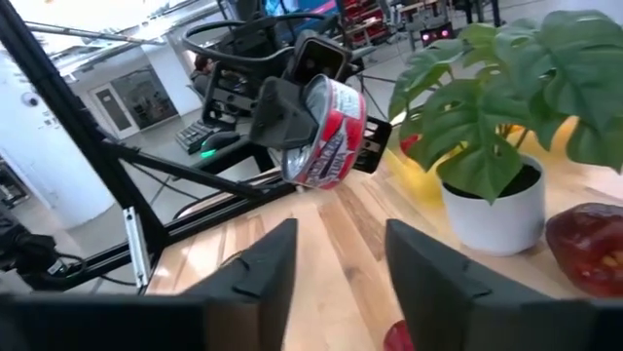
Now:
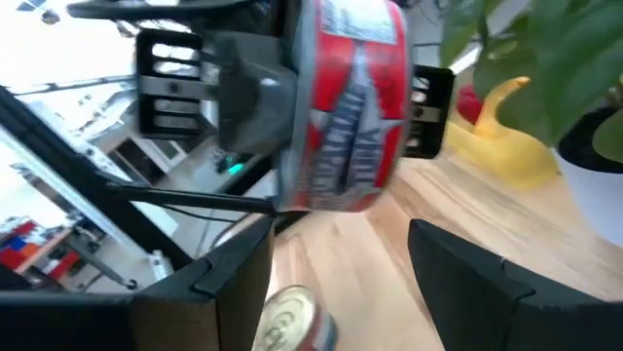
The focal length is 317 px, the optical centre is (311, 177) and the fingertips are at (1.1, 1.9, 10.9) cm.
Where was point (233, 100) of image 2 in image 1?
[265, 115]
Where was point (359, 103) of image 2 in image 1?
[339, 141]
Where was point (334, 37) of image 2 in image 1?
[336, 111]
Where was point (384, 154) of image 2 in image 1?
[344, 164]
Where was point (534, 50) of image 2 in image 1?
[423, 124]
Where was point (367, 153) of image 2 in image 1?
[338, 162]
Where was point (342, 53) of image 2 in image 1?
[337, 118]
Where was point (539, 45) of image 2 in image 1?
[425, 122]
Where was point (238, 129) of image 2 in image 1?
[265, 132]
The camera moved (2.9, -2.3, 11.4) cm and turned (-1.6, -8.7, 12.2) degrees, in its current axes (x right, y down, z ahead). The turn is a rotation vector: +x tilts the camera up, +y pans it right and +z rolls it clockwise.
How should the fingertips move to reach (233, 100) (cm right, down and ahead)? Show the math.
Match in image 1: (265, 115)
Lens distortion: small
Without the rotation = (265, 115) rotated by (1.6, 8.7, -12.2) degrees = (300, 113)
Shift in x = 300 − 233 = 67 px
Pixels from centre = 300 − 311 = -11 px
Depth = (focal length × move right − pixels from centre × move ahead) / shift = (317 × 2.9 − (-11) × 11.4) / 67 = (919.3 − (-125.4)) / 67 = 1044.7 / 67 = 15.6 cm
Right of the camera = (x − centre x) × depth / focal length = (233 − 311) × 15.6 / 317 = -3.8 cm
Down from the camera = (y − centre y) × depth / focal length = (100 − 177) × 15.6 / 317 = -3.8 cm
From the fingertips = (right, down, depth) − fingertips = (-3.8, -3.8, 15.6) − (1.1, 1.9, 10.9) = (-4.9, -5.7, 4.7) cm
Would the fingertips close on that exact spot? no
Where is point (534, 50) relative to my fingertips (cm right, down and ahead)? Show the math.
Match in image 1: (423, 124)
Lens distortion: small
Without the rotation = (423, 124) rotated by (1.6, 8.7, -12.2) degrees = (465, 82)
Shift in x = 465 − 534 = -69 px
Pixels from centre = 465 − 311 = 154 px
Depth = (focal length × move right − pixels from centre × move ahead) / shift = (317 × 2.9 − 154 × 11.4) / (-69) = (919.3 − 1755.6) / (-69) = -836.3 / (-69) = 12.1 cm
Right of the camera = (x − centre x) × depth / focal length = (534 − 311) × 12.1 / 317 = 8.5 cm
Down from the camera = (y − centre y) × depth / focal length = (50 − 177) × 12.1 / 317 = -4.8 cm
From the fingertips = (right, down, depth) − fingertips = (8.5, -4.8, 12.1) − (1.1, 1.9, 10.9) = (7.4, -6.7, 1.2) cm
Would the fingertips close on that exact spot? no
